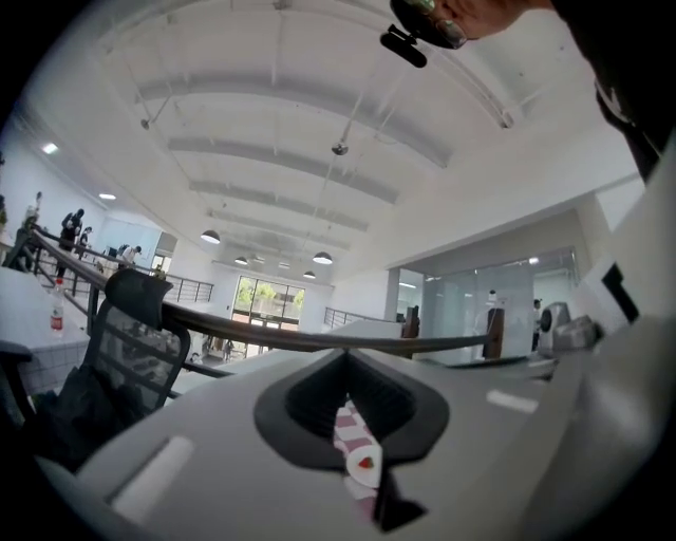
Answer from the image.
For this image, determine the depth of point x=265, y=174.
317 centimetres

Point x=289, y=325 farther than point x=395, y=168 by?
279 centimetres

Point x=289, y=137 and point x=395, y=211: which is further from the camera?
Point x=395, y=211

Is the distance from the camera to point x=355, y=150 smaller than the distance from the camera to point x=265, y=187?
Yes

